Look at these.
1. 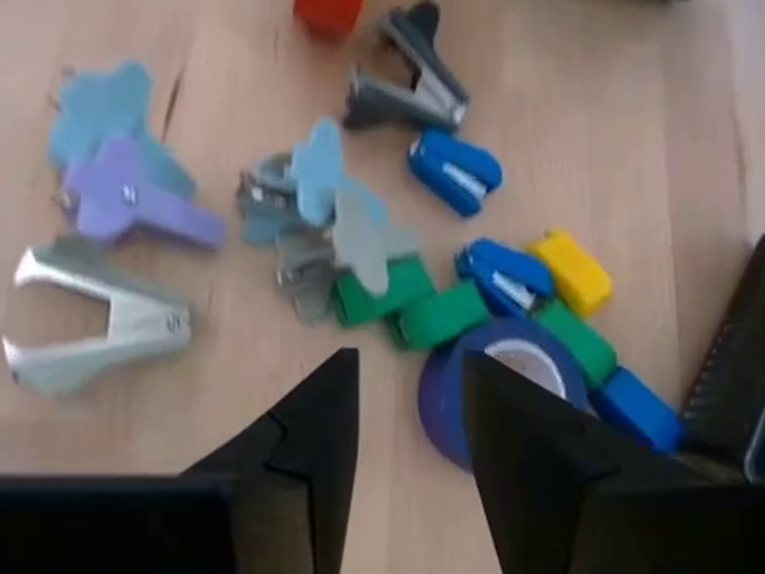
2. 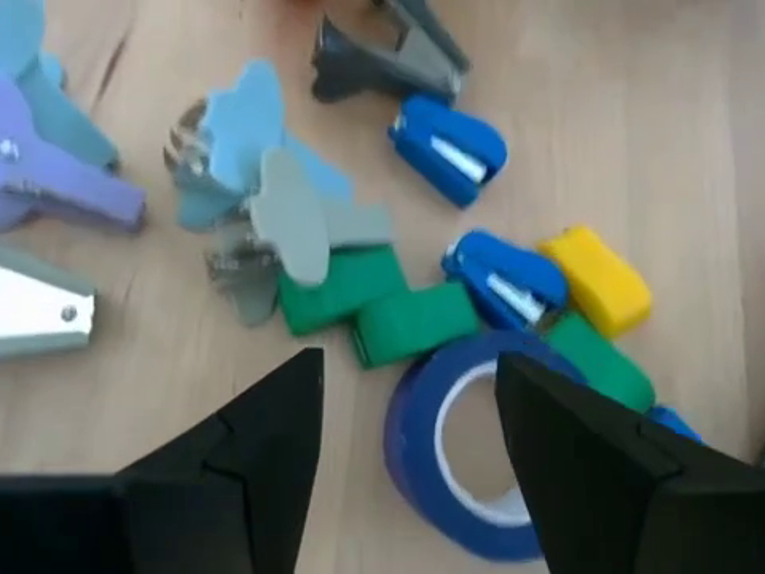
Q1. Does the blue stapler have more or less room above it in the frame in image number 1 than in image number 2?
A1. less

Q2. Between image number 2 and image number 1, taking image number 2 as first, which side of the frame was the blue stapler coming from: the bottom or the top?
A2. the bottom

